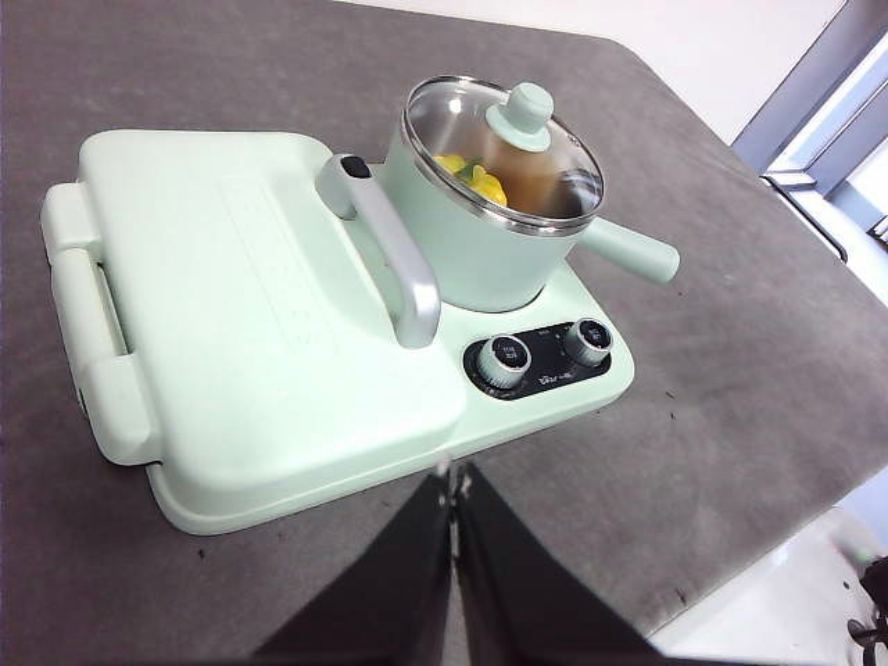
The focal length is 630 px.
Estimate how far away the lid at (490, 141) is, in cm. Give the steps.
Physical span ≈ 15.2 cm
Endpoints: (408, 100), (601, 196)
Apparent span = √((601 - 408)² + (196 - 100)²) = 216 px
Depth = focal length × physical span / apparent span = 630 × 15.2 / 216 = 44.3 cm
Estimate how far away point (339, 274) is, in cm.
38.2
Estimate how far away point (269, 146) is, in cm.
43.8
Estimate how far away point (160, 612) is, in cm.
32.0
